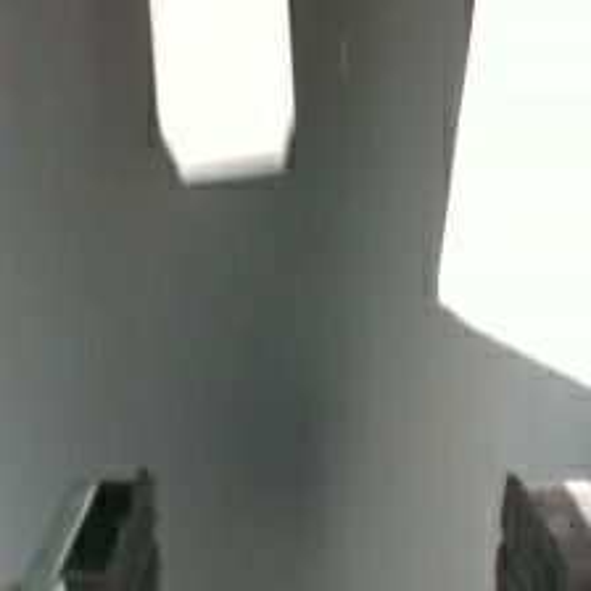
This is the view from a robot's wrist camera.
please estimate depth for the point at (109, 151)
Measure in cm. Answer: roughly 13.3 centimeters
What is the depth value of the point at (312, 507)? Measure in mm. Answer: roughly 138 millimeters
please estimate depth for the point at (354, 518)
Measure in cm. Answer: roughly 13.9 centimeters
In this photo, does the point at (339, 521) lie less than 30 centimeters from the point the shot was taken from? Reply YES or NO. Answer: YES
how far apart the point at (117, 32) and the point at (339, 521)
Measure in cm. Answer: roughly 11.4 centimeters
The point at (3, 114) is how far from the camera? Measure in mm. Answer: roughly 129 millimeters
